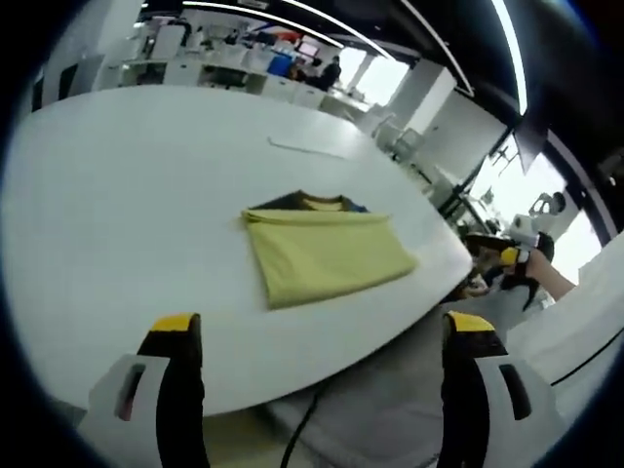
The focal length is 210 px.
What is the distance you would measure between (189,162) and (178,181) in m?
0.07

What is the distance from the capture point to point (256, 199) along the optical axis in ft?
1.25

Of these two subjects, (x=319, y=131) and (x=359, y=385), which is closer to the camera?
(x=359, y=385)

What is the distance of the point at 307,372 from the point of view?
21.1 centimetres

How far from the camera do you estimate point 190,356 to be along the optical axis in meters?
0.06

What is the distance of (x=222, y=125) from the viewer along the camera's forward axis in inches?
20.84

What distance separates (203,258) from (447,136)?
5511 millimetres

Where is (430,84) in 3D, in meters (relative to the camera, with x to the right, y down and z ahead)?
(2.290, -3.015, 3.073)

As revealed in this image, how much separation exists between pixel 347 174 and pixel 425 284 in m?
0.41

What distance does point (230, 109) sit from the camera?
63.9 cm

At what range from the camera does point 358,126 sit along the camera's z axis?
2297mm

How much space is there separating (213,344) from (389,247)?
40.2 cm

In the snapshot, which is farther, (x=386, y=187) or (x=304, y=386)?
(x=386, y=187)

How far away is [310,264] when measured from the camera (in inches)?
12.60

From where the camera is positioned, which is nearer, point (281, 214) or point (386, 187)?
point (281, 214)

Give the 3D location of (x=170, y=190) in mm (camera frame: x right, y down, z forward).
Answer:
(-268, -68, 293)

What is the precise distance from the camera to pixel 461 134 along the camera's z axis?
146.53 inches

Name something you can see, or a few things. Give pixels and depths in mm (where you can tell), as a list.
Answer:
- garment (327, 253): 356 mm
- desk (117, 195)
